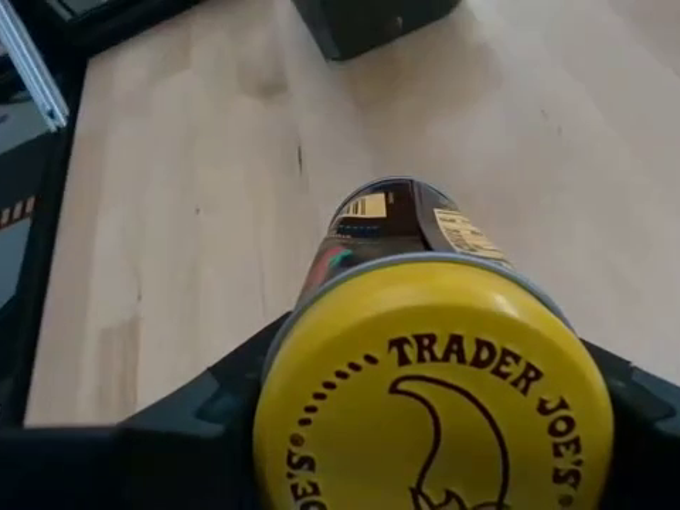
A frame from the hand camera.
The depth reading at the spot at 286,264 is 11.8 inches.
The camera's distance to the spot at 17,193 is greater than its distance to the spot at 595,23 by 5.6 inches.
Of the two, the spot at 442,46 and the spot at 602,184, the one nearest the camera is the spot at 602,184.
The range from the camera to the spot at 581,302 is 8.8 inches.
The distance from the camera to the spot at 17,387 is 12.8 inches.
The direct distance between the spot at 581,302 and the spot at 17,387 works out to 14.4 inches.
